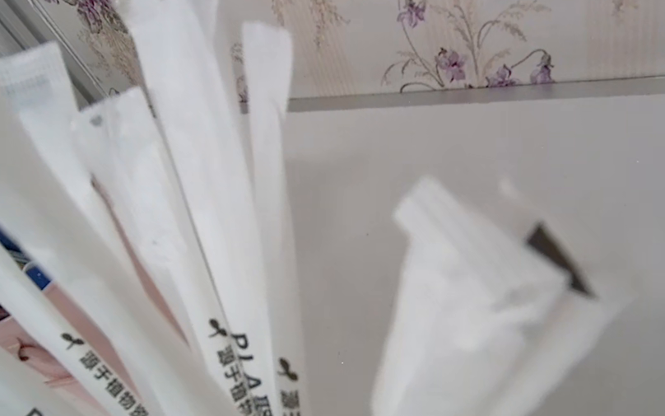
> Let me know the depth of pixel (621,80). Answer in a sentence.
It's roughly 14.6in from the lens.
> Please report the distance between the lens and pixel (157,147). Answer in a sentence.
That's 4.2in.
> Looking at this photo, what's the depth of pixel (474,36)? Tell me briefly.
Somewhere near 15.8in.
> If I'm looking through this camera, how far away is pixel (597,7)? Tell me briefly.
14.0in.
